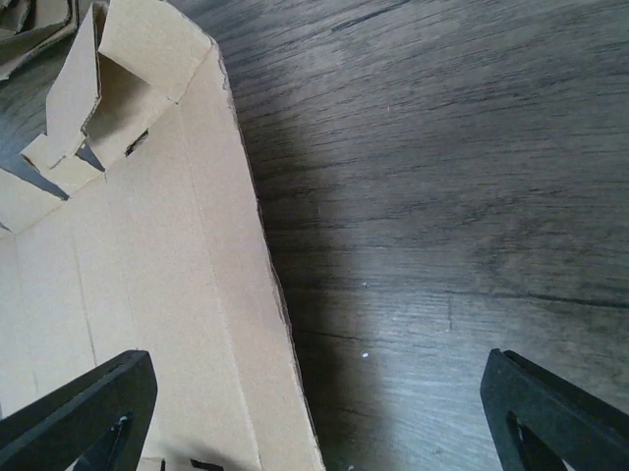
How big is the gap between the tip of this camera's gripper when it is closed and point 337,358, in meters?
0.065

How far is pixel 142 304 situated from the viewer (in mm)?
223

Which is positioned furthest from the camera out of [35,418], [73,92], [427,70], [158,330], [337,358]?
[158,330]

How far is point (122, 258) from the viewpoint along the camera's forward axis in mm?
233

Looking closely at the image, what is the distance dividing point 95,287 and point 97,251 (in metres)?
0.024

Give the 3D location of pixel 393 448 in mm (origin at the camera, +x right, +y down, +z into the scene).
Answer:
(31, 82, 146)

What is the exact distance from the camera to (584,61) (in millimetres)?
109

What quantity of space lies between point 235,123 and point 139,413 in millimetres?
110

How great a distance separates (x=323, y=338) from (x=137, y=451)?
87mm

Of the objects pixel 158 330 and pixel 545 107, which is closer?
pixel 545 107

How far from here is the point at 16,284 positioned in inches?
12.58

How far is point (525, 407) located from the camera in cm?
7.5

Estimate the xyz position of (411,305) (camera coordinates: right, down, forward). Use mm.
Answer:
(36, 26, 140)

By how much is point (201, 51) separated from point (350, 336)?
132 mm

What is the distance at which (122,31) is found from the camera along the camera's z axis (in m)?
0.150

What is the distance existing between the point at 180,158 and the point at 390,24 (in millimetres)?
117

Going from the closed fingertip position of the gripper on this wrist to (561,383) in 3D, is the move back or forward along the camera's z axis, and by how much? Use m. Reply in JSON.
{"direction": "back", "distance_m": 0.021}

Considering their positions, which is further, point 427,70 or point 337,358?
point 337,358

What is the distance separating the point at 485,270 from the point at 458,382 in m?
0.040

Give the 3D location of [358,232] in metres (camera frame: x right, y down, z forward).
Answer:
(0.018, -0.001, 0.150)

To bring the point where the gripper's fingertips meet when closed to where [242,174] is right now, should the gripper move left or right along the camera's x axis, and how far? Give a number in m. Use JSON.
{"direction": "left", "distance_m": 0.031}

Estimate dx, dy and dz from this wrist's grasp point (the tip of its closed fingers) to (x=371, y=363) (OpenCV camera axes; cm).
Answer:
(2.2, 1.5, 5.4)

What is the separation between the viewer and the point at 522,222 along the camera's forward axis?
0.390ft

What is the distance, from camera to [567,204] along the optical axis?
0.112 metres

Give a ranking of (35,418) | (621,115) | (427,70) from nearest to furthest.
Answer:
(35,418)
(621,115)
(427,70)

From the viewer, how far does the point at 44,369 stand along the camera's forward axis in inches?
11.80

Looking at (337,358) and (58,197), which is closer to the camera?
(337,358)
